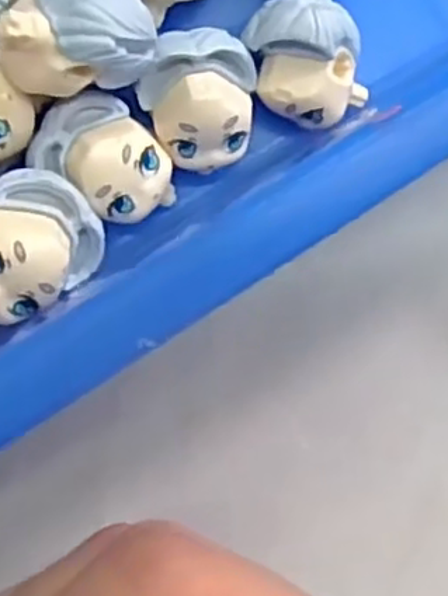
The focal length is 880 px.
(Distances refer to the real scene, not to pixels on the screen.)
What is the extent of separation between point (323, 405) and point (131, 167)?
0.07 metres

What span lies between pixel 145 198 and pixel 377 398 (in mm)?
73

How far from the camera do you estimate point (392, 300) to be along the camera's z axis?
0.20 m

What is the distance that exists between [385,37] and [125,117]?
6.3 centimetres

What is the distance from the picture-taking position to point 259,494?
0.661ft

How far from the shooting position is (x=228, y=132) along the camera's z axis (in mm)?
171

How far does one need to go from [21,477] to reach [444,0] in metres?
0.14

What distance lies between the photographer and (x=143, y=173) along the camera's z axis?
16.9 centimetres

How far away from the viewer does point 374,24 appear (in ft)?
0.63

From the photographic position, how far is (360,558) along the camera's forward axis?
203 millimetres

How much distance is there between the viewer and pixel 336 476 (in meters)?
0.20

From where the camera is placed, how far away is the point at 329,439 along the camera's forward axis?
0.20 metres

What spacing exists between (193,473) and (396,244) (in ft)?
0.22

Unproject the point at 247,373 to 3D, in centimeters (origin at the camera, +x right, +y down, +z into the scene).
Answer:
(0.5, 1.6, 19.9)

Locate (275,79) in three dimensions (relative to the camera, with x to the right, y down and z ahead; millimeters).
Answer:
(10, -44, 174)

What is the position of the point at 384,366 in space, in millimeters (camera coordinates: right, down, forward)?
(37, 16, 203)

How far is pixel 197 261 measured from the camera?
0.452 ft

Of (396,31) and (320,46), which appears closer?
(320,46)

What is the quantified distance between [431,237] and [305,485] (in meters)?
0.06
